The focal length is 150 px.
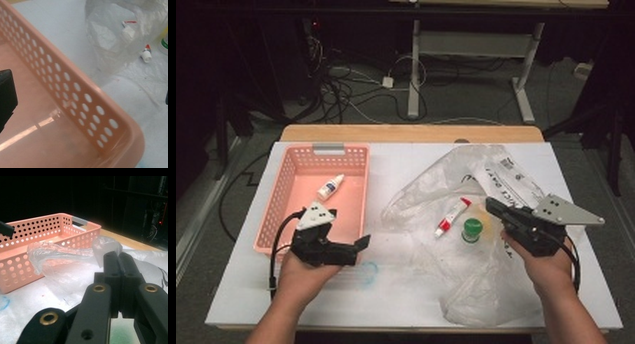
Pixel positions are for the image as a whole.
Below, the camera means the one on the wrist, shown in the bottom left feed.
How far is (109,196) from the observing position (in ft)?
4.85

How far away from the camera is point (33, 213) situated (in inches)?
43.89

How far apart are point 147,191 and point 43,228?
144.9 centimetres

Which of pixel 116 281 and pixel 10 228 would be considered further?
pixel 10 228

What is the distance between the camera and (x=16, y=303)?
30.7cm

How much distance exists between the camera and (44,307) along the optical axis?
292mm

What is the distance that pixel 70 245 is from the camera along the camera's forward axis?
1.268 ft

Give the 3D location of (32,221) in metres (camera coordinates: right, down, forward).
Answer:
(-0.165, -0.124, 0.521)

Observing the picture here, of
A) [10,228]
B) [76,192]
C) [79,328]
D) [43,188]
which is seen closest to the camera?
[79,328]

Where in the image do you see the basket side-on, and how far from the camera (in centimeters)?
(12, 268), 31.5 centimeters

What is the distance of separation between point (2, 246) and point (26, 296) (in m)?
0.23

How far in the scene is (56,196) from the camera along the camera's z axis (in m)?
1.19

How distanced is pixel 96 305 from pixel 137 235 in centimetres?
186.1

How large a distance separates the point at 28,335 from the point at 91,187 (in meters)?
1.51

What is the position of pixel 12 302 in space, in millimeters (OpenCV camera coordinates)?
(-134, 81, 310)

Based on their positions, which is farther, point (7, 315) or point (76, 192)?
point (76, 192)

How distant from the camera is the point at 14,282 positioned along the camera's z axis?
1.084 ft

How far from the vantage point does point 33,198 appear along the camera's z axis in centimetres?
107.6
